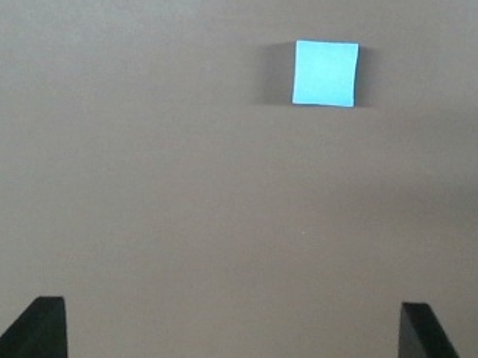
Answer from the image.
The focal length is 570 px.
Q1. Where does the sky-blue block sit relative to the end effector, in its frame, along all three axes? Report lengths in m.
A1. Right 0.064m, then up 0.083m, then forward 0.392m.

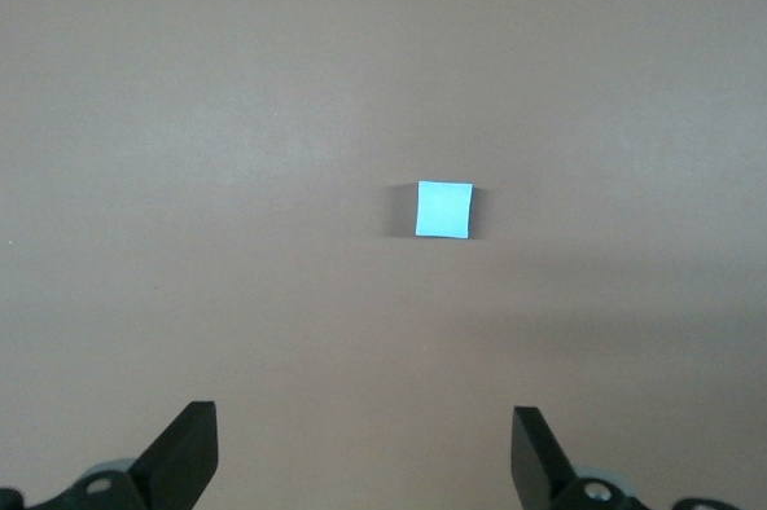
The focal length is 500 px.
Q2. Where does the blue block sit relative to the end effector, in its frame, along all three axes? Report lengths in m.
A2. Right 0.061m, then up 0.058m, then forward 0.410m.

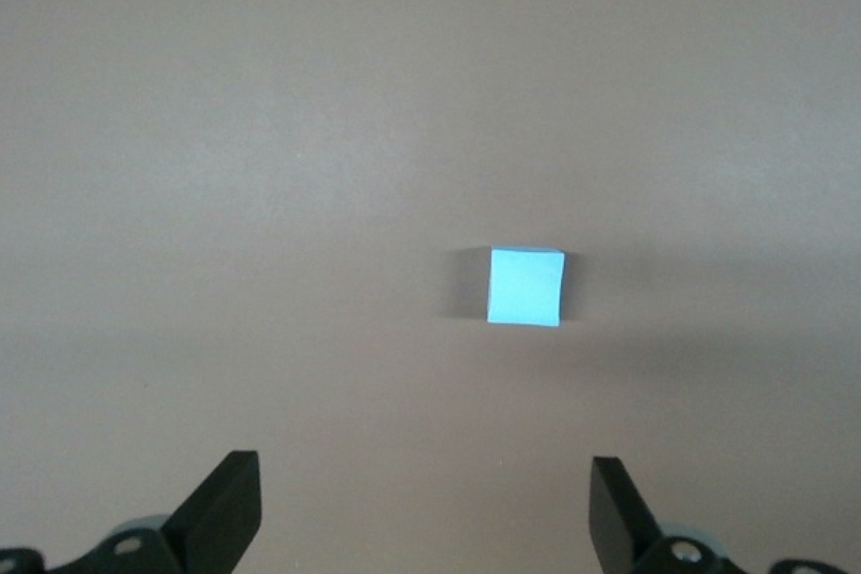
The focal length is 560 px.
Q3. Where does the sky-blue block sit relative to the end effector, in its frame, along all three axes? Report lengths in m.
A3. Right 0.063m, then up 0.032m, then forward 0.305m.

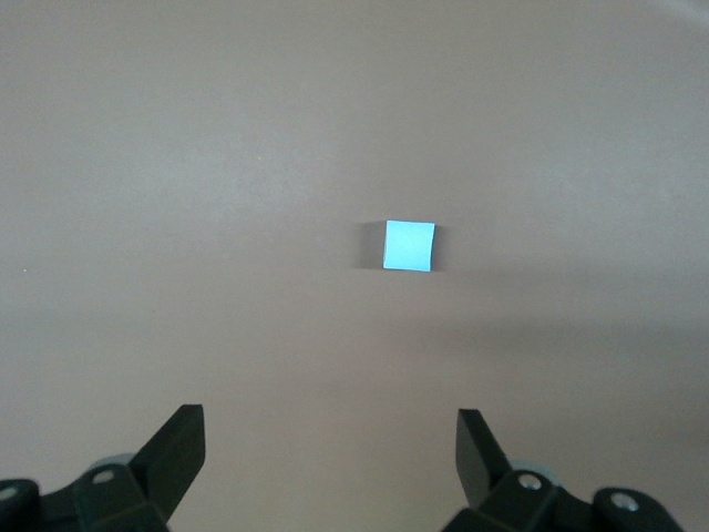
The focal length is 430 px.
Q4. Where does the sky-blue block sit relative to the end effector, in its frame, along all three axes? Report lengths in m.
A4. Right 0.076m, then up 0.069m, then forward 0.389m.

